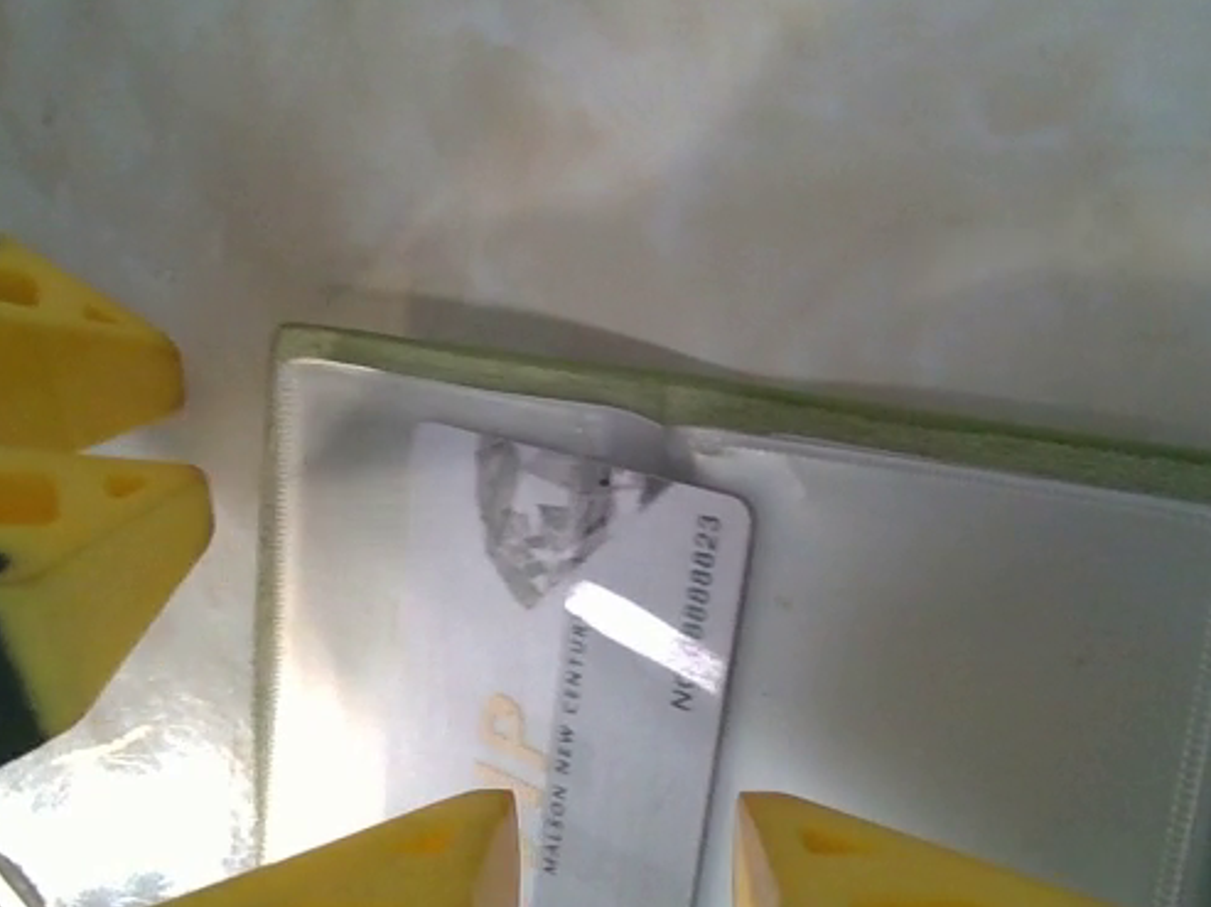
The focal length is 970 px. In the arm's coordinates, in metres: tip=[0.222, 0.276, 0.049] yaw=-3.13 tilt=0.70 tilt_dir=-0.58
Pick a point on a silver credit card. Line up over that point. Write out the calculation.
Silver credit card: at (622, 613)
Spot straight below the gripper: (769, 746)
Offset right in the picture ≈ -0.021 m
Offset up in the picture ≈ 0.014 m
Picture right, in the arm's axes = (cos(yaw), sin(yaw)) = (cos(-3.13), sin(-3.13)) = (-1.000, -0.012)
Picture up, in the arm's axes = (-sin(yaw), cos(yaw)) = (0.012, -1.000)
Move = offset right * picture right + offset up * picture up = -0.021 * (-1.000, -0.012) + 0.014 * (0.012, -1.000) = (0.021, -0.014) m
Goal = tip + move = (0.222, 0.276) + (0.021, -0.014) = (0.243, 0.262) m
Distance to move = sqrt(0.021^2 + (-0.014)^2) = 0.025 m
Already lined up (within 0.02 m)? 0.025 >= 0.02, so no
